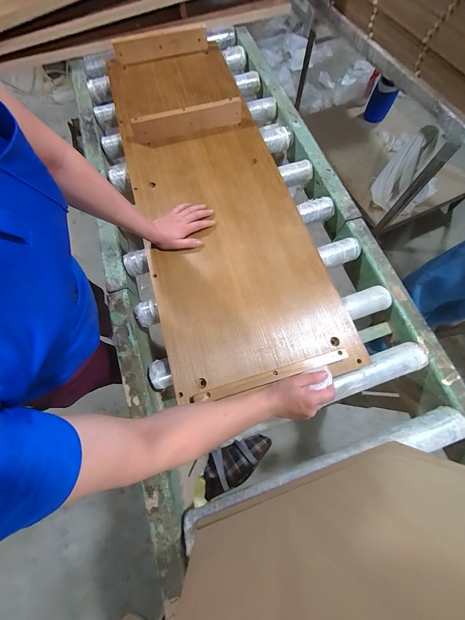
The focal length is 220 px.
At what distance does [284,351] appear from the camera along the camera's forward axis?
1.536 ft

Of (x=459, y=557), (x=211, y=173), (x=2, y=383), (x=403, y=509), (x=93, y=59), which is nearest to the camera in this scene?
(x=2, y=383)

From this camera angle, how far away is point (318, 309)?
0.50 meters

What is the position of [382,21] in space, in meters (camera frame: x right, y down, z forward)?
(0.562, -1.082, 0.841)

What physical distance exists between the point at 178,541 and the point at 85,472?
0.32 metres

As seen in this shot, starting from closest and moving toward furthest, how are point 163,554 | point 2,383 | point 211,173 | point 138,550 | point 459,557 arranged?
1. point 2,383
2. point 459,557
3. point 163,554
4. point 211,173
5. point 138,550

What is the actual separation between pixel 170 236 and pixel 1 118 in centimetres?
32.8

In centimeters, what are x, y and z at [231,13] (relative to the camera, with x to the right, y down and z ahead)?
(-0.2, -119.9, 90.6)

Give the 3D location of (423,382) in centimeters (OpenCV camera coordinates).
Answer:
(44.7, 17.0, 52.5)

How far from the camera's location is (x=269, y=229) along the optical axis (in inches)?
22.17

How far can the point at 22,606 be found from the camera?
0.95 metres

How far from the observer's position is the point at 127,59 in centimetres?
73.3

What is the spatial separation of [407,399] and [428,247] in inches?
50.50

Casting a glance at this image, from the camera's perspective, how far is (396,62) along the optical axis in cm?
84.5

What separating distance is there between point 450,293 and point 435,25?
86.5 centimetres

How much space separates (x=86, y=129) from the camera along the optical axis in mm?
712

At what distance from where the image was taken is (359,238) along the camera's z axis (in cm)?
59.5

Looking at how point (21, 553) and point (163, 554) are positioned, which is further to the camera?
point (21, 553)

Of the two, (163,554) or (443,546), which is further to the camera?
(163,554)

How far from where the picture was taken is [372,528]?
257 mm

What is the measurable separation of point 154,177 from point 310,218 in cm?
44.4

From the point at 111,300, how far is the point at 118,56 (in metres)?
0.83

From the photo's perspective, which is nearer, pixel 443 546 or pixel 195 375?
pixel 443 546
